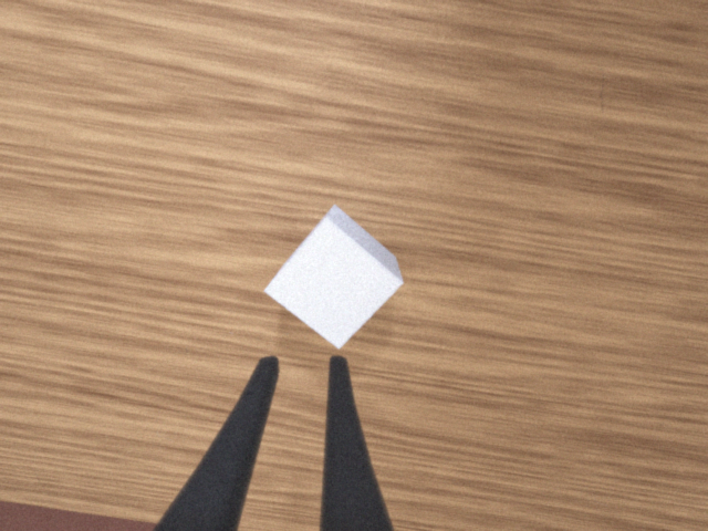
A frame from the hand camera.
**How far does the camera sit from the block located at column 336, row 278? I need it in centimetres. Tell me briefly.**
Depth: 14.5cm.

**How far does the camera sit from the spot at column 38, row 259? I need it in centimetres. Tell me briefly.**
Depth: 19.1cm.

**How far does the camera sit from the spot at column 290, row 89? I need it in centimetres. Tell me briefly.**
Depth: 16.2cm.

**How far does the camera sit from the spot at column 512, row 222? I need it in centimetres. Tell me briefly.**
Depth: 17.7cm.

